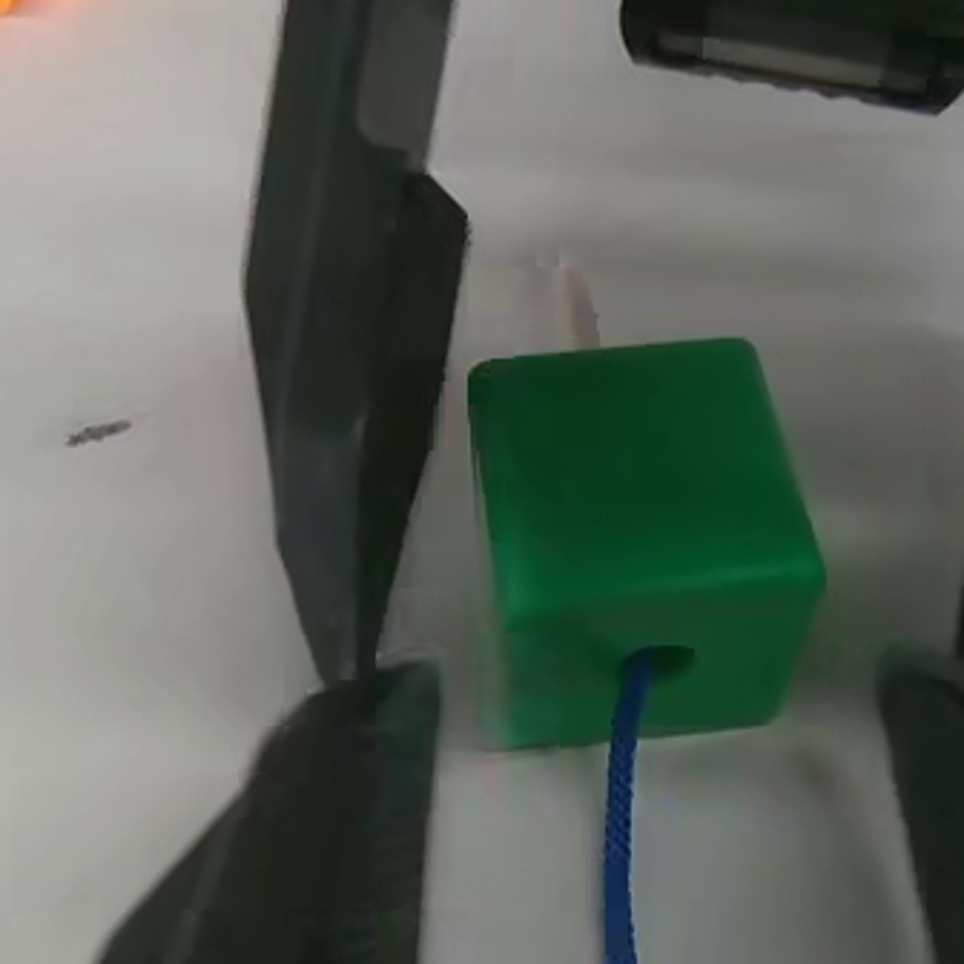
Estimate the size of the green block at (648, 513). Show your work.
Real size ≈ 3.8 cm
Opposite edges: (630, 348), (672, 733)
Size in pixels = √((672 − 630)² + (733 − 348)²) = 387 px
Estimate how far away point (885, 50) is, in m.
0.112
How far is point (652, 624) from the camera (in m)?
0.096
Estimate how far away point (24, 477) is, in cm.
13.8
